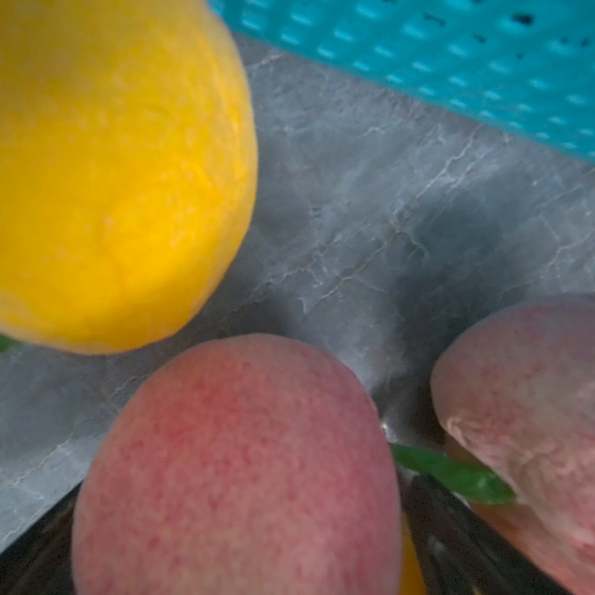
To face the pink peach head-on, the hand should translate 3 mm to the left and 41 mm up.
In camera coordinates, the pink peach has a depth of 57 mm.
